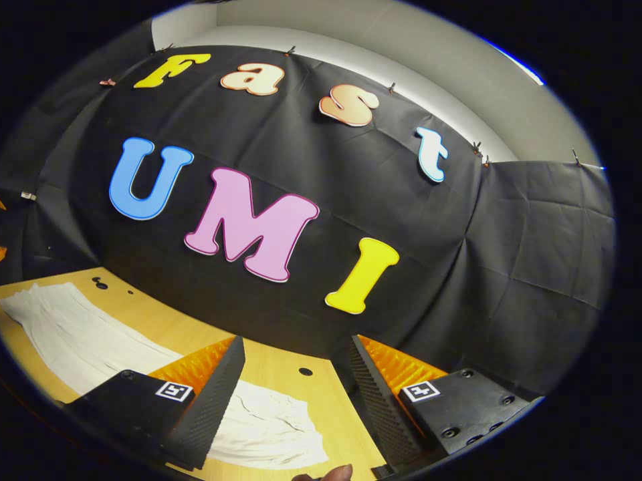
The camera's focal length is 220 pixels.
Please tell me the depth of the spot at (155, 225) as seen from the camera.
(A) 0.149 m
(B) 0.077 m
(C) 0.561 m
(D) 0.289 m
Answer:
C
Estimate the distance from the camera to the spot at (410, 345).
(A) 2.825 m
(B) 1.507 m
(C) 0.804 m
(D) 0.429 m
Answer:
C
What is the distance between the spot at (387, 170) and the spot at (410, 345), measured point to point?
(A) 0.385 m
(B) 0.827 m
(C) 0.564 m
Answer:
B
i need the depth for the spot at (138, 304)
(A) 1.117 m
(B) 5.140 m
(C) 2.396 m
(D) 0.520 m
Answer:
D
